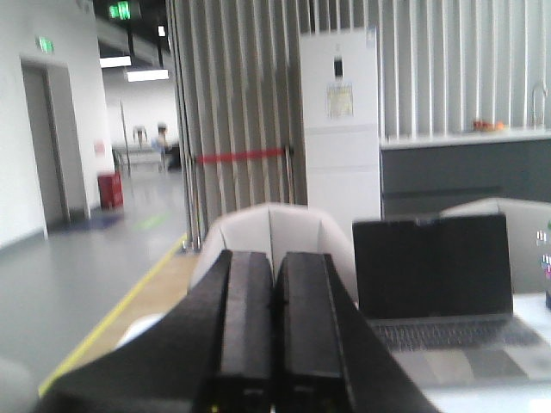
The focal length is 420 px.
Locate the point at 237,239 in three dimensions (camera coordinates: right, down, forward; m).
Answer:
(-0.112, 0.150, 1.211)

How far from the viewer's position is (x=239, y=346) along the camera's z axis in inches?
3.11

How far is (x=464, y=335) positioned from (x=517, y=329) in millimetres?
102

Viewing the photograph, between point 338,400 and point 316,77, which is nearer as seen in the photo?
point 338,400

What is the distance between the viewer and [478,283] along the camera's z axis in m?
0.840

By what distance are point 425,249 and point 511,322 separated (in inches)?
7.96

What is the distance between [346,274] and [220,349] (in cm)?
110.0

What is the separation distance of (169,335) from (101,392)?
17 mm

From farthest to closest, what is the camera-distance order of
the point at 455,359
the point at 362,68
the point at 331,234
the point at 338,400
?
the point at 362,68, the point at 331,234, the point at 455,359, the point at 338,400

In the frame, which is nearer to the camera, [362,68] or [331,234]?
[331,234]

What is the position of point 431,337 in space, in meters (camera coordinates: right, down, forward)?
(0.282, 0.273, 0.772)

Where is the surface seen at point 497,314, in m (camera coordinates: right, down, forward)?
(0.434, 0.250, 0.837)

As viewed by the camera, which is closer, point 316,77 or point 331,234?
point 331,234

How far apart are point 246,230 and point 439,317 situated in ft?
1.891

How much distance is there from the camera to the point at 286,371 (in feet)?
0.234

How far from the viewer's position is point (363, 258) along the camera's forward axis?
84.7 centimetres

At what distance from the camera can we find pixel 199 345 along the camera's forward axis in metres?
0.076

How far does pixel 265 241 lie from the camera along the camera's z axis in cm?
122.7

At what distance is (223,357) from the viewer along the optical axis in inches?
3.00

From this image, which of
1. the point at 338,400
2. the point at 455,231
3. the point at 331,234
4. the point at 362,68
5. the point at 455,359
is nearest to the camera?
the point at 338,400

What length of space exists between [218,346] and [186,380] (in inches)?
0.44

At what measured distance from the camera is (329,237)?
3.937 feet

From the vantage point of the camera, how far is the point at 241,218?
1241 millimetres
